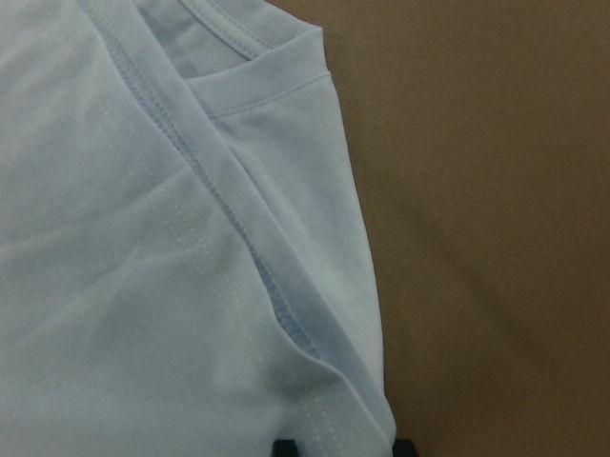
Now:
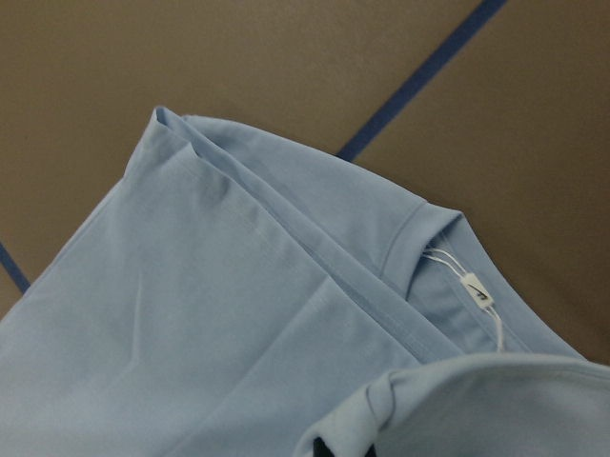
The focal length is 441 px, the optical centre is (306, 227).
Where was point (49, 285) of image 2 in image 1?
out of view
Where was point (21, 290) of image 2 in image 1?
out of view
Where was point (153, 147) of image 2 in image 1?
out of view
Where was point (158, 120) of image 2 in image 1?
out of view
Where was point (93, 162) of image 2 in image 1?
out of view
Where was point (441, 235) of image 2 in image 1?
out of view
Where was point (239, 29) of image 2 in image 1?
out of view
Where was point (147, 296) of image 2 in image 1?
out of view
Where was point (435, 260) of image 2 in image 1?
out of view
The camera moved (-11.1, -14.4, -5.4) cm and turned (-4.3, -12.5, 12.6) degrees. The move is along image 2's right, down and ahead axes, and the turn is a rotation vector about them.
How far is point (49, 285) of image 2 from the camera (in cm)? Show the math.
In image 1: out of view, so can't triangulate
Estimated depth ≈ 31.3 cm
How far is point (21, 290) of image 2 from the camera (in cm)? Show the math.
In image 1: out of view, so can't triangulate
Estimated depth ≈ 32.0 cm
